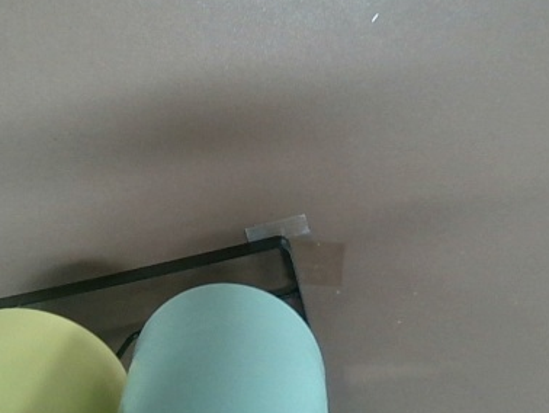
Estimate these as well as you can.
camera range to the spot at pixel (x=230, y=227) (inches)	11
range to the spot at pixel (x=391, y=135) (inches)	10
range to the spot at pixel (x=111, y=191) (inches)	11
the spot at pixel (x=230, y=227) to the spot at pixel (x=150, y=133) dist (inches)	2
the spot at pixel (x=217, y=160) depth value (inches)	10
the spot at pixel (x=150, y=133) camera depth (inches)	10
